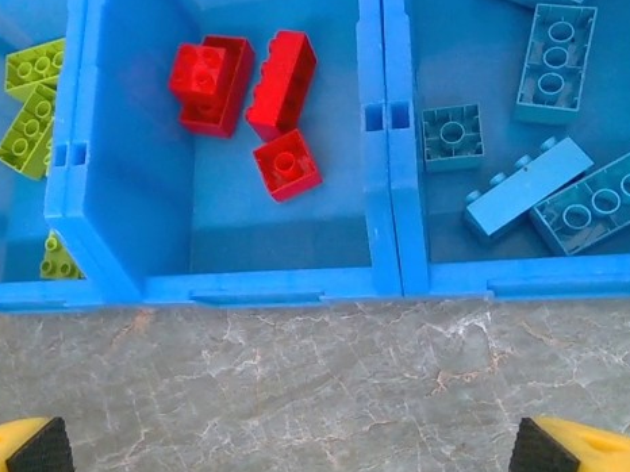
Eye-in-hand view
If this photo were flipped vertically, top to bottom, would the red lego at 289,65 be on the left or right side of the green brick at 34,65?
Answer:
Right
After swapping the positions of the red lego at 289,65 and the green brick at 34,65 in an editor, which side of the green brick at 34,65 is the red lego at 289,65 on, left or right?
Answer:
Left
